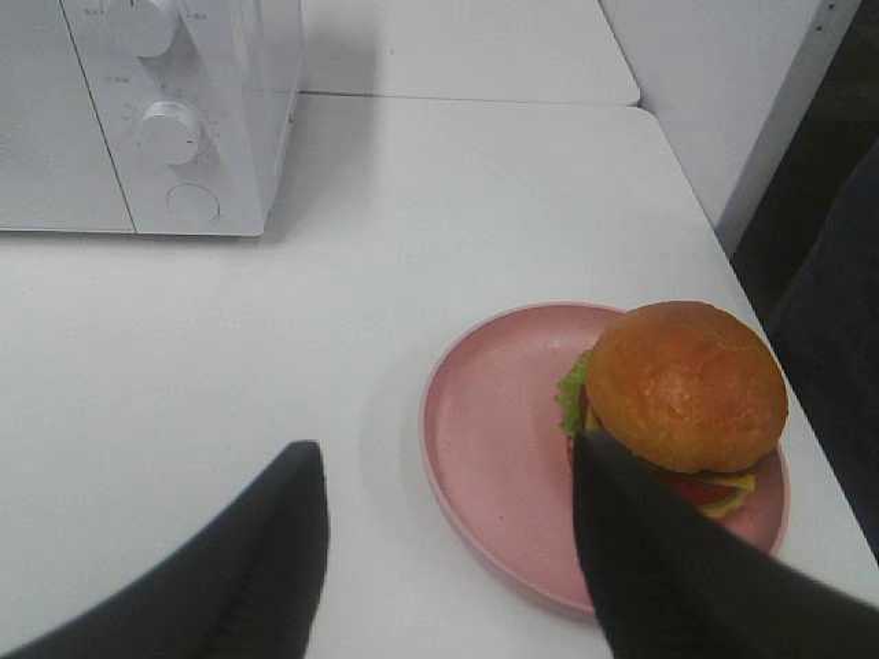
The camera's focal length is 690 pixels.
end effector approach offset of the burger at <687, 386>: 19.9 cm
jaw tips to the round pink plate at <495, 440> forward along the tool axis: 26.0 cm
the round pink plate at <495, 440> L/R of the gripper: right
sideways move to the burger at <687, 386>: right by 12.6 cm
